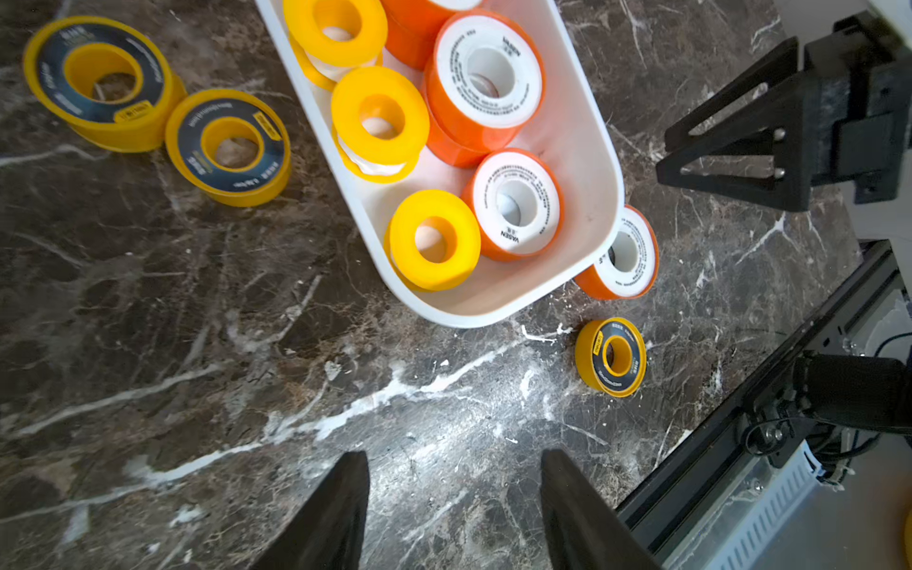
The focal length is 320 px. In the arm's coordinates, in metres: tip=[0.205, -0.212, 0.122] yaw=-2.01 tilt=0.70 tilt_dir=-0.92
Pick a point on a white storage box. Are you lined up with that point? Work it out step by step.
White storage box: at (565, 137)
Where the gripper would land if lowered straight down: (387, 394)
Gap right in the image ≈ 0.109 m
Gap up in the image ≈ 0.160 m
Image right, in the arm's axes = (cos(yaw), sin(yaw)) = (cos(-2.01), sin(-2.01)) = (-0.425, -0.905)
Image up, in the arm's axes = (-sin(yaw), cos(yaw)) = (0.905, -0.425)
Move = gap right · image right + gap up · image up = 0.109 · (-0.425, -0.905) + 0.160 · (0.905, -0.425) = (0.098, -0.167) m
Goal = tip + move = (0.205, -0.212) + (0.098, -0.167) = (0.303, -0.379) m
Length of the move = √(0.098² + (-0.167)²) = 0.194 m
Lined up (within 0.02 m)? 0.194 ≥ 0.02, so no
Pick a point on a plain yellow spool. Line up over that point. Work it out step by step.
Plain yellow spool: at (435, 208)
Where the gripper would land if lowered straight down: (387, 394)
Gap right in the image ≈ 0.022 m
Gap up in the image ≈ 0.106 m
Image right, in the arm's axes = (cos(yaw), sin(yaw)) = (cos(-2.01), sin(-2.01)) = (-0.425, -0.905)
Image up, in the arm's axes = (-sin(yaw), cos(yaw)) = (0.905, -0.425)
Move = gap right · image right + gap up · image up = 0.022 · (-0.425, -0.905) + 0.106 · (0.905, -0.425) = (0.087, -0.065) m
Goal = tip + move = (0.205, -0.212) + (0.087, -0.065) = (0.292, -0.277) m
Length of the move = √(0.087² + (-0.065)²) = 0.109 m
Lined up to begin with (within 0.02 m)? 0.109 ≥ 0.02, so no
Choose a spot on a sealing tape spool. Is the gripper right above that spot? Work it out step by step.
Sealing tape spool: at (216, 115)
Where the gripper would land if lowered straight down: (387, 394)
Gap right in the image ≈ -0.097 m
Gap up in the image ≈ 0.145 m
Image right, in the arm's axes = (cos(yaw), sin(yaw)) = (cos(-2.01), sin(-2.01)) = (-0.425, -0.905)
Image up, in the arm's axes = (-sin(yaw), cos(yaw)) = (0.905, -0.425)
Move = gap right · image right + gap up · image up = -0.097 · (-0.425, -0.905) + 0.145 · (0.905, -0.425) = (0.172, 0.026) m
Goal = tip + move = (0.205, -0.212) + (0.172, 0.026) = (0.377, -0.186) m
Length of the move = √(0.172² + 0.026²) = 0.174 m
Lined up (within 0.02 m)? 0.174 ≥ 0.02, so no
